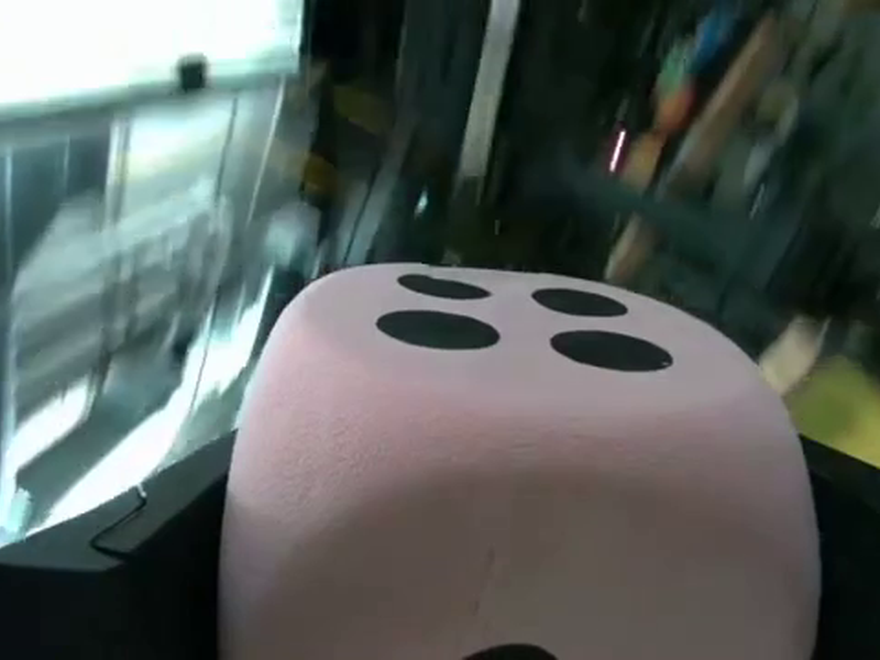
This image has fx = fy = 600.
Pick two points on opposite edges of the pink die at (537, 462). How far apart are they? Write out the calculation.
Actual size ≈ 6.8 cm
Edges: (233, 462), (803, 462)
Size in the image = 803 - 233 = 570 px
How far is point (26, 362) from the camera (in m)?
3.098
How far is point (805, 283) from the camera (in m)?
0.470
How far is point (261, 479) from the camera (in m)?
0.067
